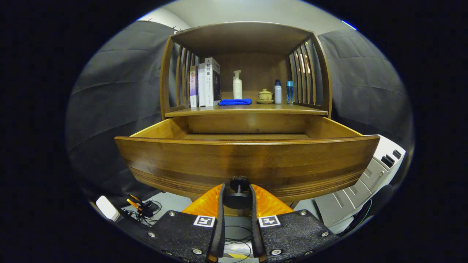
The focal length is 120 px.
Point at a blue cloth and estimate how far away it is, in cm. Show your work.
Pixel: (246, 101)
Endpoints: (219, 102), (252, 101)
Apparent size = sqrt((252 - 219)**2 + (102 - 101)**2) = 33 px
Real size ~ 14.4 cm
Distance from the camera = focal length * real size / apparent size = 120 * 14.4 / 33 = 52.4 cm
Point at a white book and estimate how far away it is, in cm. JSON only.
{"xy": [202, 103], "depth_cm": 50.4}
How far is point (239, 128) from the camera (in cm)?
45.2
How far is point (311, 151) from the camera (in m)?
0.129
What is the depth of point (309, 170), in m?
0.139
